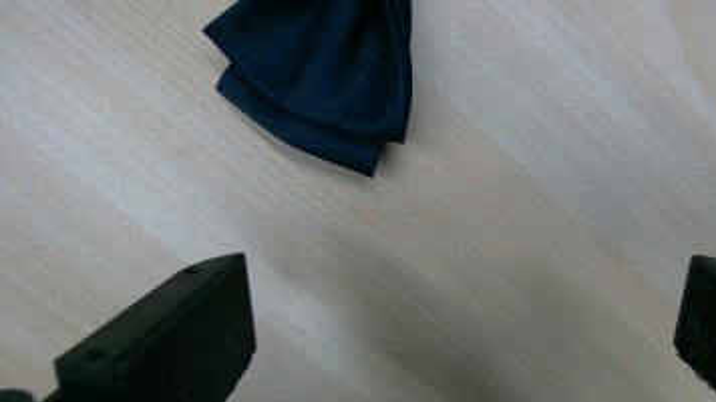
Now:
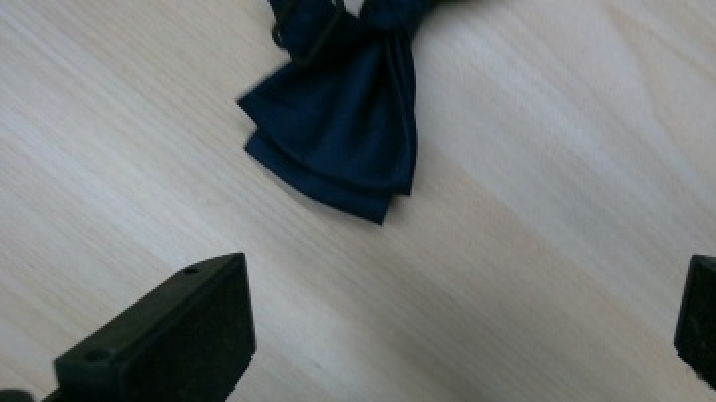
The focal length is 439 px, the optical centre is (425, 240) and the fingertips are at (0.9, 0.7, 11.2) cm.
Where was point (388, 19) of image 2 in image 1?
out of view
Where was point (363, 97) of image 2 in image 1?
[349, 30]
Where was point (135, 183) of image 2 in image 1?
[95, 128]
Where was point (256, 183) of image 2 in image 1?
[231, 129]
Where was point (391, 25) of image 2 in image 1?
out of view
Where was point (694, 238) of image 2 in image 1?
out of view
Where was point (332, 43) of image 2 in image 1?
out of view
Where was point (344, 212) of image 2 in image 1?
[330, 162]
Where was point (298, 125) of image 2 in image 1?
[276, 60]
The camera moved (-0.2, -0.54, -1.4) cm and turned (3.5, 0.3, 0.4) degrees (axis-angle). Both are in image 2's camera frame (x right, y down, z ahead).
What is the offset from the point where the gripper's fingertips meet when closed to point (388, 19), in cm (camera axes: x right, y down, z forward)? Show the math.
Match in image 1: out of view, so can't triangulate
Depth by eye ≈ 12.7 cm
Right of the camera = (x - centre x) * depth / focal length = (388 - 425) * 12.7 / 439 = -1.1 cm
Down from the camera = (y - centre y) * depth / focal length = (19 - 240) * 12.7 / 439 = -6.4 cm
Offset = (right, down, depth) - fingertips = (-1.1, -6.4, 12.7) - (0.9, 0.7, 11.2) = (-2.0, -7.1, 1.5) cm
If I closed now, would that point be between the fingertips? no
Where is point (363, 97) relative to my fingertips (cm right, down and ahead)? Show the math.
Match in image 1: (349, 30)
Lens distortion: small
Corrected for the turn = (349, 30) rotated by (-3.5, -0.3, -0.4) degrees = (347, 62)
Parallax in y = 62 - 97 = -35 px
Pixels from centre = 62 - 240 = -178 px
Depth = (focal length * move down - pixels from centre * move ahead) / parallax = (439 * (-0.54) - (-178) * (-1.4)) / (-35) = (-237.06 - 249.2) / (-35) = -486.26 / (-35) = 13.9 cm
Right of the camera = (x - centre x) * depth / focal length = (363 - 425) * 13.9 / 439 = -2.0 cm
Down from the camera = (y - centre y) * depth / focal length = (97 - 240) * 13.9 / 439 = -4.5 cm
Offset = (right, down, depth) - fingertips = (-2.0, -4.5, 13.9) - (0.9, 0.7, 11.2) = (-2.9, -5.2, 2.7) cm
If I closed now, would that point be between the fingertips? no
